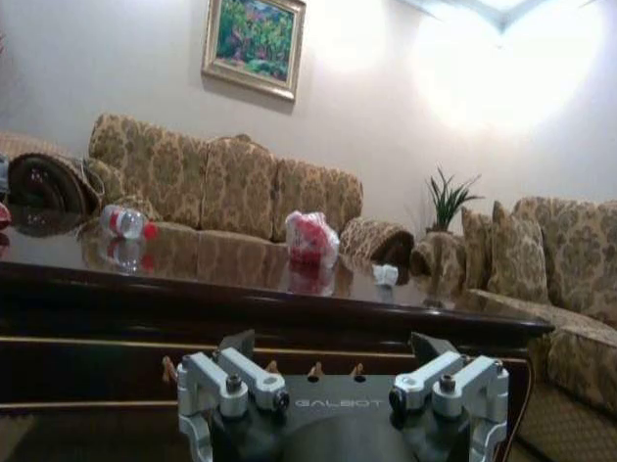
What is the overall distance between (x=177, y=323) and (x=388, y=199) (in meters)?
2.80

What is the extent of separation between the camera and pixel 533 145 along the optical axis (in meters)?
2.96

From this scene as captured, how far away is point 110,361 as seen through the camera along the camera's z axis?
0.63 m

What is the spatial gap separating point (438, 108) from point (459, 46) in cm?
56.7

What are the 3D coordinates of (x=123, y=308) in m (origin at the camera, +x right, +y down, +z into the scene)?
(-0.356, 0.112, 0.615)

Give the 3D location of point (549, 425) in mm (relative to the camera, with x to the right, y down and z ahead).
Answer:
(1010, 610, 1301)

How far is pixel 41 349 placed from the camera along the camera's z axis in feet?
1.94

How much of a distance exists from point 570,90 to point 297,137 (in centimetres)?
238.8

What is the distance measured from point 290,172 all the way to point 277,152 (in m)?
0.34

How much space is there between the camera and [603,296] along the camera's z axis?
162.4 cm

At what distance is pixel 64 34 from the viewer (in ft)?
7.66

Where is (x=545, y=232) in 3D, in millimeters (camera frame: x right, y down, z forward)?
(1508, 7, 1984)

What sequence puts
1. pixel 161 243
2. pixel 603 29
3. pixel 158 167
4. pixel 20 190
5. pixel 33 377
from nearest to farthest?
pixel 33 377 < pixel 161 243 < pixel 20 190 < pixel 158 167 < pixel 603 29

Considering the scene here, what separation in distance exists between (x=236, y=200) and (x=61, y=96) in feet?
4.57

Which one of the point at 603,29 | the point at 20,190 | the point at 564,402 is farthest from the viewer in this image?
the point at 603,29

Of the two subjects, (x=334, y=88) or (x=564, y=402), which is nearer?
(x=564, y=402)

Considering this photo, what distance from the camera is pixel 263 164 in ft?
8.31

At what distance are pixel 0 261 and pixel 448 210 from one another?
10.378 feet

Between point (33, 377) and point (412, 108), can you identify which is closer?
point (33, 377)

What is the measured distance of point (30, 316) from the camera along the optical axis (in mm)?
580

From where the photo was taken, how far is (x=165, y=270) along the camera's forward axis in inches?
26.71

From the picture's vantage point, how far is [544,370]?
132.4 cm
